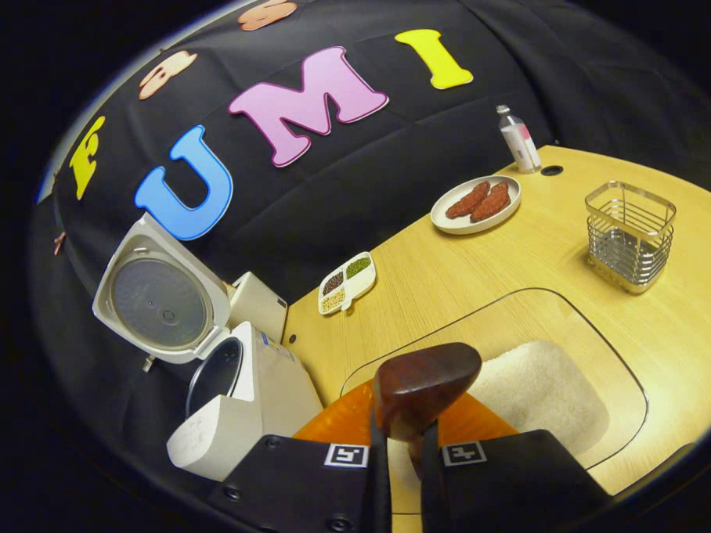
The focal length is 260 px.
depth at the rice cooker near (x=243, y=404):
208 mm
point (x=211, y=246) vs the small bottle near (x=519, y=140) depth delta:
250 mm
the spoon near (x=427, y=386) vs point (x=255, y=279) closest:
the spoon near (x=427, y=386)
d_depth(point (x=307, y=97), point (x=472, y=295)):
171 mm
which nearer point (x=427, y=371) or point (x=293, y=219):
point (x=427, y=371)
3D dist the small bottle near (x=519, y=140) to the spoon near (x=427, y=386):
590 mm
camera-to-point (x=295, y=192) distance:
633 mm
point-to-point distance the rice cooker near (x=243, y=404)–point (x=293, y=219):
552 mm
